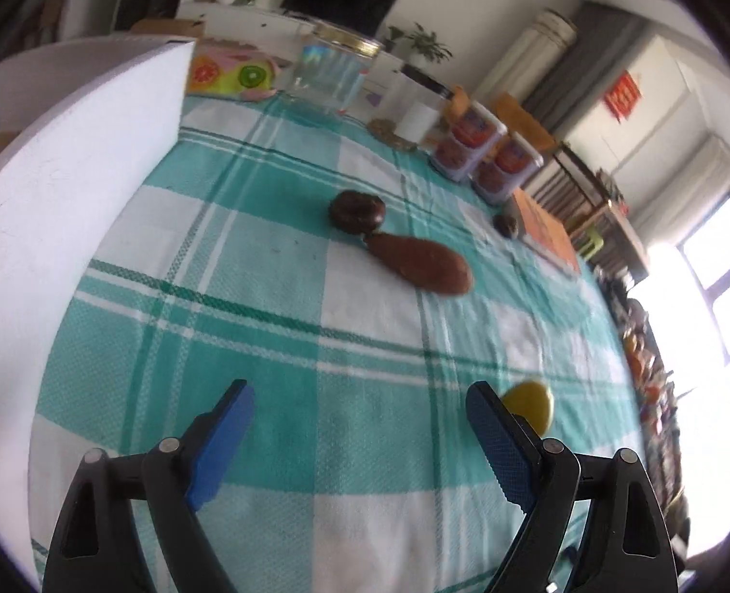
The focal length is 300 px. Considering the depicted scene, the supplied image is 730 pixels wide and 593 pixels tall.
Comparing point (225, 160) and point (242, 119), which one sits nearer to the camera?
point (225, 160)

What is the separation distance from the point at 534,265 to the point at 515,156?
170 millimetres

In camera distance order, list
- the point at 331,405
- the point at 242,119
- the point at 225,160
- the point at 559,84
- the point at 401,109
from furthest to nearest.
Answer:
1. the point at 559,84
2. the point at 401,109
3. the point at 242,119
4. the point at 225,160
5. the point at 331,405

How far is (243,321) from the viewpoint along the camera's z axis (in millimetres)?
159

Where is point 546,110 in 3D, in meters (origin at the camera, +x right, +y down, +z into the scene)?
(1.475, -1.515, 1.726)

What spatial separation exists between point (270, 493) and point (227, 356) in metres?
0.075

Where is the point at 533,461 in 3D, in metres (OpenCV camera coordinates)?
(0.046, 0.045, 0.063)

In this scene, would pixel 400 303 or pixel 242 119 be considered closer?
pixel 400 303

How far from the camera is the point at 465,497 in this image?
6.29 inches

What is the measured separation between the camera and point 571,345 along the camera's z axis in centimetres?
34.2

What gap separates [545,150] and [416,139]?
6.581 ft

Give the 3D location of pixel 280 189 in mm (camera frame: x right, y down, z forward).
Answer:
(-70, -89, 230)

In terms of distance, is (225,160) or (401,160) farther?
(401,160)

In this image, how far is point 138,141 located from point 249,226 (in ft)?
0.352

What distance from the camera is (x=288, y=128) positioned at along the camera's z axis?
0.290 metres

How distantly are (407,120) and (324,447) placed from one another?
38.5cm

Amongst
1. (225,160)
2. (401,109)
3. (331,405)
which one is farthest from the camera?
(401,109)

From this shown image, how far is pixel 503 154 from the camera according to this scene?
0.388 metres

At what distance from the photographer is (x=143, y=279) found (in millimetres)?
139

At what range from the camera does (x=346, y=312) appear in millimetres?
197

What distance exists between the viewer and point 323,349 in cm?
17.4

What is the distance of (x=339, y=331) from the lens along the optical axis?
186 millimetres

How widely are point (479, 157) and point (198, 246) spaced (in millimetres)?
383
